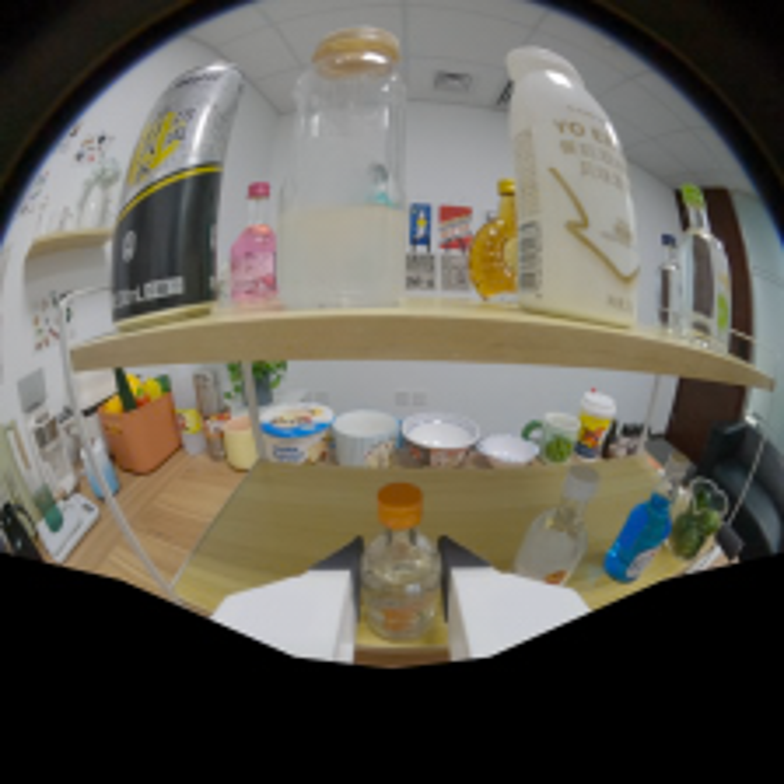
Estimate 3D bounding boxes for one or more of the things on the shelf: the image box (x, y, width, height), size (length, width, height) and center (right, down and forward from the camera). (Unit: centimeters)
1. clear glass bottle: [514, 466, 84, 118], [3.7, 2.1, 9.8], [8.5, 8.9, 13.0] cm

